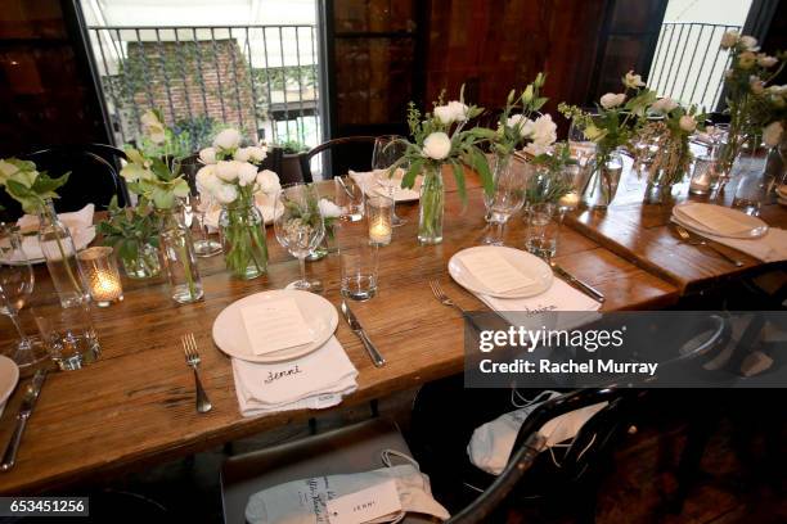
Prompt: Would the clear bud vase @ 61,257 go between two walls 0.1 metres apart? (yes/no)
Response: Yes.

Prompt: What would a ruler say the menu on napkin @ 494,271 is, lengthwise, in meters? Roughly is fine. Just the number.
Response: 0.17

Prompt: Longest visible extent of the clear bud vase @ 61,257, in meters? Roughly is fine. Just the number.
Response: 0.21

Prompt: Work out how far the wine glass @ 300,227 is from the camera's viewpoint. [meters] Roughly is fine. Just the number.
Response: 1.19

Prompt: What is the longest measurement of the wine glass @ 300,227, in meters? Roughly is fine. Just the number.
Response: 0.23

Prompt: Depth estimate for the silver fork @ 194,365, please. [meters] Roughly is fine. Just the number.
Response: 1.01

